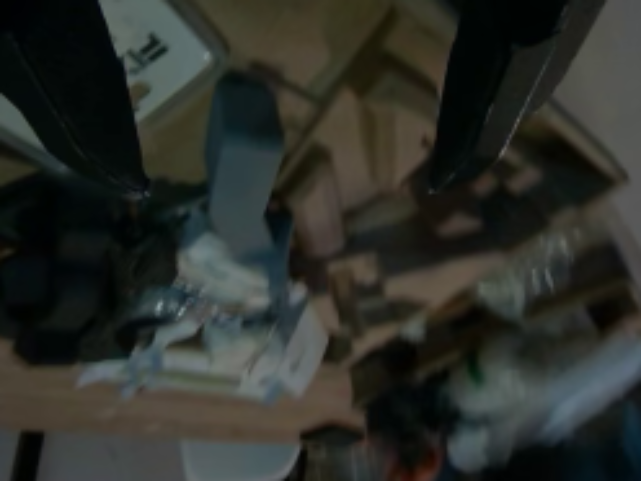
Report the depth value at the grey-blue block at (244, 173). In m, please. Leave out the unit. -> 0.209
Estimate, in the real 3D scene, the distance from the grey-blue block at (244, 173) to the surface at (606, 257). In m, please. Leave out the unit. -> 0.386
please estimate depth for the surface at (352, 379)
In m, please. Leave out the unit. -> 0.568
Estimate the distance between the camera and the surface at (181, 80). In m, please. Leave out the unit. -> 0.196
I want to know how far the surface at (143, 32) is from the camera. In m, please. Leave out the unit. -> 0.173
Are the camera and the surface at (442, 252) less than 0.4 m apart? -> yes
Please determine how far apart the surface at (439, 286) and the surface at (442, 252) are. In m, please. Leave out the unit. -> 0.032
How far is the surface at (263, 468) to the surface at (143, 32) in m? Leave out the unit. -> 0.850
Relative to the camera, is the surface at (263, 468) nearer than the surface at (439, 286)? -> no
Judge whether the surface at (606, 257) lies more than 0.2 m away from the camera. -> yes
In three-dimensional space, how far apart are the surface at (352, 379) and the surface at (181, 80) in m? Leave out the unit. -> 0.452
